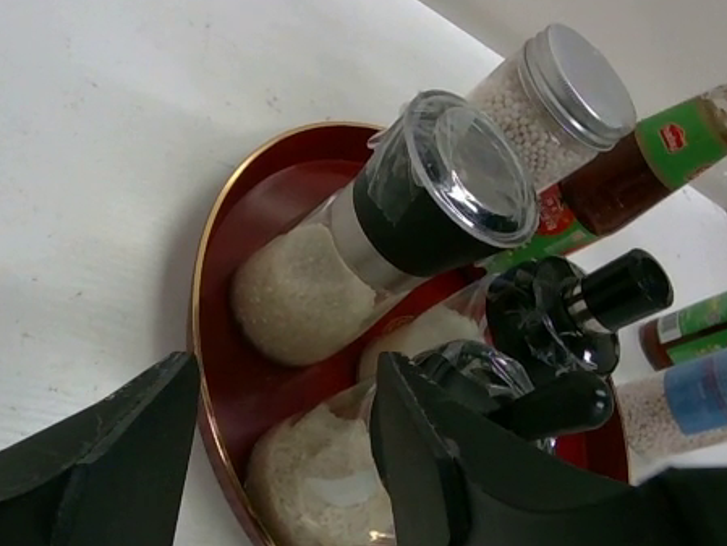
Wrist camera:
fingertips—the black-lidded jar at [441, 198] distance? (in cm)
approx 8 cm

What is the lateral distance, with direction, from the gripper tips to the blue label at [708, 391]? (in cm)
From here, 26 cm right.

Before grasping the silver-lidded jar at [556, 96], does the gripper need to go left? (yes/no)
no

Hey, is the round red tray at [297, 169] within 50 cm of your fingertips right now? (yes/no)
yes

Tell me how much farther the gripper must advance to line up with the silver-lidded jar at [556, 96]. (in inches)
6 in ahead.

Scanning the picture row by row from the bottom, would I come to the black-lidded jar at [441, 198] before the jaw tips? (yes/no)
No.

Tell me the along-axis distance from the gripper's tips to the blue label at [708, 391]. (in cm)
13 cm forward.

